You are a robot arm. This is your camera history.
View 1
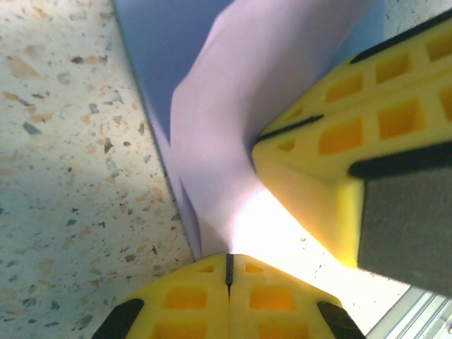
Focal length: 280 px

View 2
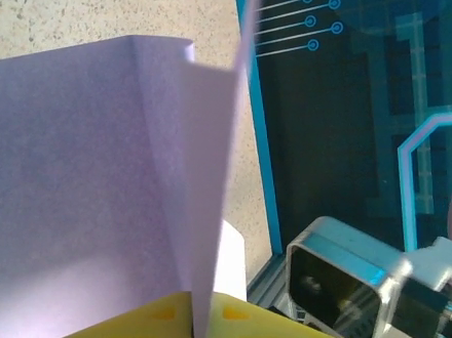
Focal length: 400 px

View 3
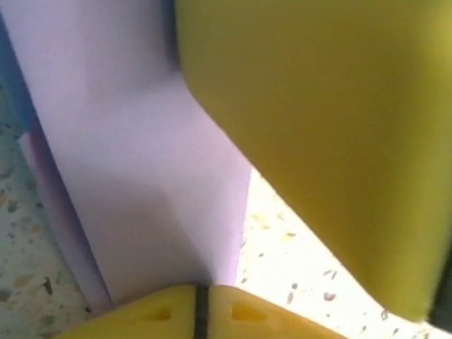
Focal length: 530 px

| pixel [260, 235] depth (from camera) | 10.0 cm |
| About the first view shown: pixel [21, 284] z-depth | 6.4 cm |
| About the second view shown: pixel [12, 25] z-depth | 27.6 cm |
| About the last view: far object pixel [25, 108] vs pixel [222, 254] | pixel [222, 254] |
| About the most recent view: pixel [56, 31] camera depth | 6.0 cm |
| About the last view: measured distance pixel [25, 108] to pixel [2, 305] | 3.0 cm |
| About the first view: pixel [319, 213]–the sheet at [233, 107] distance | 3.7 cm |
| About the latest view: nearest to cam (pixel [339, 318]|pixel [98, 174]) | pixel [98, 174] |
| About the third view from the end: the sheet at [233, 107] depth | 7.9 cm |
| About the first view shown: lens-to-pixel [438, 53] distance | 6.4 cm |
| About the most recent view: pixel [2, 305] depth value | 7.6 cm |
